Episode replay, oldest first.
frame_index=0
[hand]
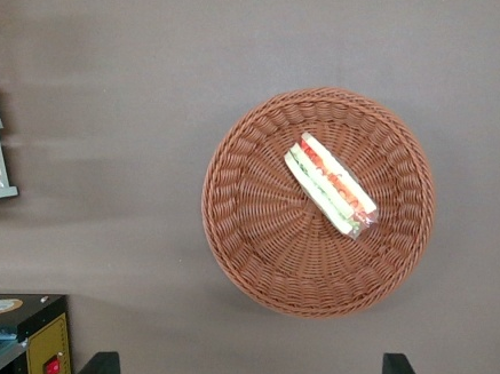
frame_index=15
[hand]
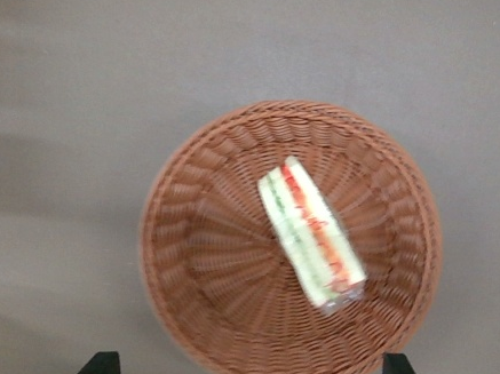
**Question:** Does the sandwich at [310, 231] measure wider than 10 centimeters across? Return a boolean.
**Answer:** False

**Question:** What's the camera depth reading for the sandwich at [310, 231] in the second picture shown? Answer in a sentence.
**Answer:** The sandwich at [310, 231] in the second picture shown is at a depth of 38.3 centimeters.

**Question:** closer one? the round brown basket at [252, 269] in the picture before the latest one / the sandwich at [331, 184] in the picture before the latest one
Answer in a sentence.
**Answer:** In the comparison between the round brown basket at [252, 269] in the picture before the latest one and the sandwich at [331, 184] in the picture before the latest one, the closer to the camera is the sandwich.

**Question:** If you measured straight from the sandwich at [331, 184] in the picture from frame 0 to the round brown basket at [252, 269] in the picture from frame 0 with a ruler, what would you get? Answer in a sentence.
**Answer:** distance from the sandwich at [331, 184] in the picture from frame 0 to the round brown basket at [252, 269] in the picture from frame 0 is roughly 17.3 centimeters

